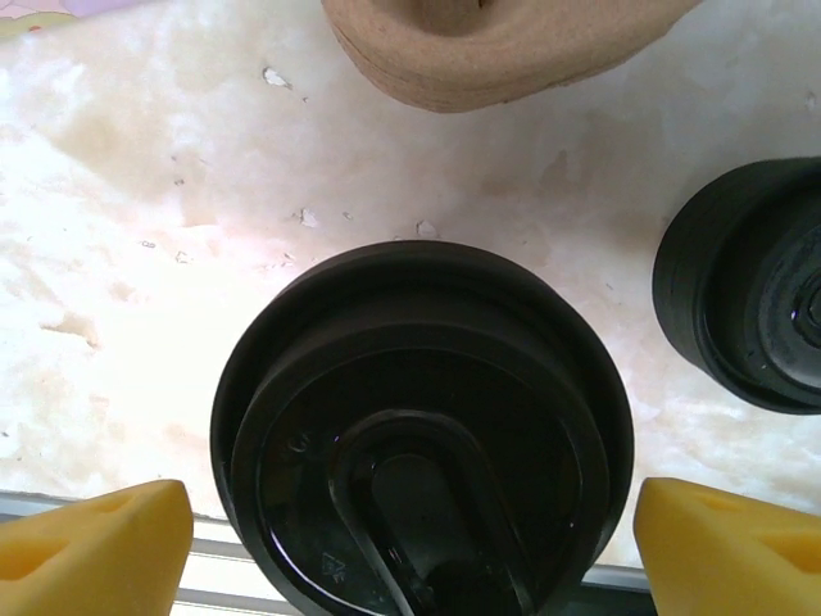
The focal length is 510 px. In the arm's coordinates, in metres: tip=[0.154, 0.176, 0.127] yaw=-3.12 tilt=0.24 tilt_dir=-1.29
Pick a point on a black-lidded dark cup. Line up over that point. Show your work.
Black-lidded dark cup: pixel (423, 438)
Spot straight below the gripper: (414, 504)
Error right in the image ~ 0.002 m
Error up in the image ~ 0.014 m
Image right, in the arm's axes = (cos(yaw), sin(yaw)) = (cos(-3.12), sin(-3.12)) = (-1.000, -0.022)
Image up, in the arm's axes = (-sin(yaw), cos(yaw)) = (0.022, -1.000)
Move = error right * image right + error up * image up = 0.002 * (-1.000, -0.022) + 0.014 * (0.022, -1.000) = (-0.002, -0.014) m
Goal = tip + move = (0.154, 0.176) + (-0.002, -0.014) = (0.152, 0.162) m
Length of the move = sqrt((-0.002)**2 + (-0.014)**2) = 0.014 m
Already lined up (within 0.02 m)? 0.014 < 0.02, so yes
